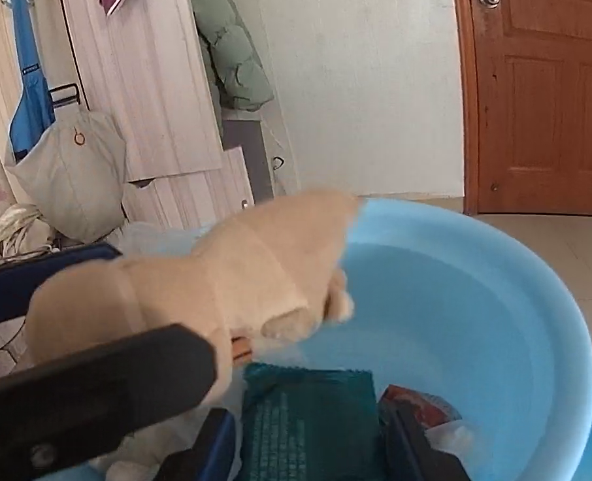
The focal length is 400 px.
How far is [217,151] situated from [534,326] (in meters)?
0.779

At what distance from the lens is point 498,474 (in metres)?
0.100

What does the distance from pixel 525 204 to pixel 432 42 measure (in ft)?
2.457

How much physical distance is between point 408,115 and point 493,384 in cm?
139.9

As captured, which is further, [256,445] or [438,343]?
[438,343]

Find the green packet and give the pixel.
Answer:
(310, 461)

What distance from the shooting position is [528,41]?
1161 millimetres

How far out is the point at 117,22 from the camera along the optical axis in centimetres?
72.8

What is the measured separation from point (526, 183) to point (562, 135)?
0.261 meters

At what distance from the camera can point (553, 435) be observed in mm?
93

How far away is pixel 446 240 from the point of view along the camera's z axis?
22.5cm

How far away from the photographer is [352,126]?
4.861ft

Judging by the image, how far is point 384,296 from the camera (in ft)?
0.813

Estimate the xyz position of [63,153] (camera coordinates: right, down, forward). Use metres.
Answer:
(-0.514, -0.214, 0.777)

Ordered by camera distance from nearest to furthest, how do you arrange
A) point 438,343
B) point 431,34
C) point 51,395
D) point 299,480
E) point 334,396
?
point 51,395 < point 299,480 < point 334,396 < point 438,343 < point 431,34

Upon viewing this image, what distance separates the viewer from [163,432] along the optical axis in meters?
0.132

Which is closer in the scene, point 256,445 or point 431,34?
point 256,445

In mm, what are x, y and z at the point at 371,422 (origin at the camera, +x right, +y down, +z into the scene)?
(22, 52, 105)
